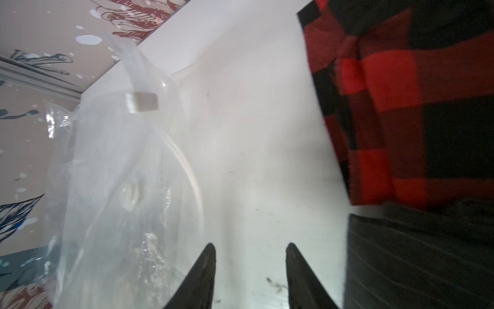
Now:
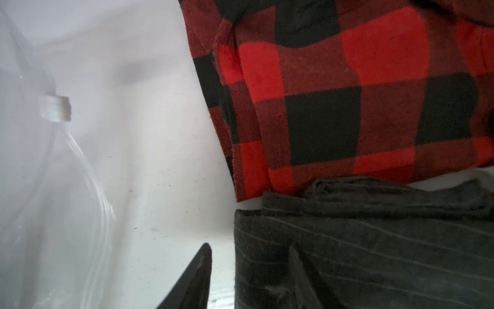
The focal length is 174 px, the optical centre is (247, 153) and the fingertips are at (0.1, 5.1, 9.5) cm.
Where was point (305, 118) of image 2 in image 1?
[452, 129]
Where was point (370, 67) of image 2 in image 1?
out of view
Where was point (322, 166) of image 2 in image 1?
[472, 183]
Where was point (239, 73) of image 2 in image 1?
[362, 83]
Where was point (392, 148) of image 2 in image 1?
out of view
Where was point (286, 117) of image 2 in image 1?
[423, 126]
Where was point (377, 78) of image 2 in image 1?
out of view
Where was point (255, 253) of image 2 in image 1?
[374, 261]
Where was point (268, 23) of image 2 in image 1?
[401, 28]
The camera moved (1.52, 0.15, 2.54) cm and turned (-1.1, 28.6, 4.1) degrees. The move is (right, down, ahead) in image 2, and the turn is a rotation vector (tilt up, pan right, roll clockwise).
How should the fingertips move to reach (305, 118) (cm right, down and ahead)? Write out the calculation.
In image 1: (452, 129)
Lens distortion: small
With the camera's turn undone = (452, 129) rotated by (1.1, -28.6, -4.1) degrees = (313, 126)
Disparity in x = 313 − 305 = 8 px, too small to triangulate
Estimated depth ≈ 9.7 cm
Right of the camera ≈ 3.3 cm
Down from the camera ≈ -1.8 cm
Offset = (right, down, depth) − fingertips = (3.3, -1.8, 9.7) − (0.1, 5.1, 9.5) = (3.2, -6.9, 0.2) cm
Between the fingers? no
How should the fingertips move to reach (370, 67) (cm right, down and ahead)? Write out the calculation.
In image 1: out of view, so can't triangulate
Estimated depth ≈ 9.5 cm
Right of the camera ≈ 6.8 cm
Down from the camera ≈ -4.4 cm
Offset = (right, down, depth) − fingertips = (6.8, -4.4, 9.5) − (0.1, 5.1, 9.5) = (6.7, -9.5, 0.0) cm
Between the fingers? no
